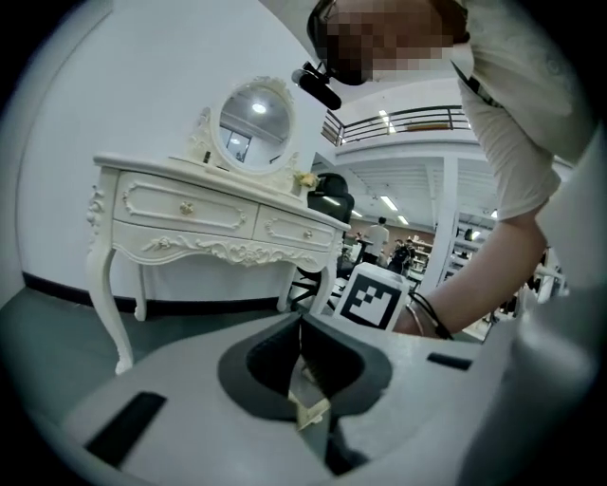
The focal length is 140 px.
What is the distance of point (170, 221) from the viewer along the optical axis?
28.0cm

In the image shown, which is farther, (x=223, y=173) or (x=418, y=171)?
(x=418, y=171)

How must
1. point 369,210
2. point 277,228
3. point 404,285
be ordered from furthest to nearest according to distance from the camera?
point 369,210, point 277,228, point 404,285

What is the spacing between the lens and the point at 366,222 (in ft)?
17.85

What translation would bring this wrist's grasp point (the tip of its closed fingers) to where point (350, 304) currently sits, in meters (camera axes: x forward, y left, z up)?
(0.041, -0.045, -0.014)

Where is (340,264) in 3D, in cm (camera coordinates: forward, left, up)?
(108.3, -29.3, -15.4)

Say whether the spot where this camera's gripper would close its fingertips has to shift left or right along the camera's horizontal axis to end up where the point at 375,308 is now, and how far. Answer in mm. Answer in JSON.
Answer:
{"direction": "right", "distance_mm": 69}

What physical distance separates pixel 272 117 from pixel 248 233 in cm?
85.6

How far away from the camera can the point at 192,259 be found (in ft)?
2.25

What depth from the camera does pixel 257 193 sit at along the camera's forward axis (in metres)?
0.41

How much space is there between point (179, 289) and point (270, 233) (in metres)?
0.70

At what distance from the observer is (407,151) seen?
6.275ft

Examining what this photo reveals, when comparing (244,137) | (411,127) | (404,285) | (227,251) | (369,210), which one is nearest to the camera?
(404,285)

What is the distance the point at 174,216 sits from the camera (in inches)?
11.19

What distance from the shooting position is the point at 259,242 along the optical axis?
1.554 ft

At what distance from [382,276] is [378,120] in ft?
13.23

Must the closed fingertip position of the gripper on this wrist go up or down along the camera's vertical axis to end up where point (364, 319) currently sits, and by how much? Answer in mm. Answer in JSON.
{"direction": "down", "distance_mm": 29}

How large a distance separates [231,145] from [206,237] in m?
0.63

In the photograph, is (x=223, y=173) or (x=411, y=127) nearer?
(x=223, y=173)

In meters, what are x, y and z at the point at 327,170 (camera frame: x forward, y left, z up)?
(3.506, -0.646, 1.961)

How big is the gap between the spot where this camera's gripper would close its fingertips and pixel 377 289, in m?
0.08

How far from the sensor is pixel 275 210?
0.47 meters

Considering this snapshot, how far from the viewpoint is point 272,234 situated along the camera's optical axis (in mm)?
495

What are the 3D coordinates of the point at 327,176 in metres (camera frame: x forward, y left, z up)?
(1.029, -0.188, 0.526)

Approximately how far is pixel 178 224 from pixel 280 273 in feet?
2.81

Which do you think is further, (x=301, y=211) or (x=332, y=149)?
(x=332, y=149)

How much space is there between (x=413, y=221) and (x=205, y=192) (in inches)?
276.31
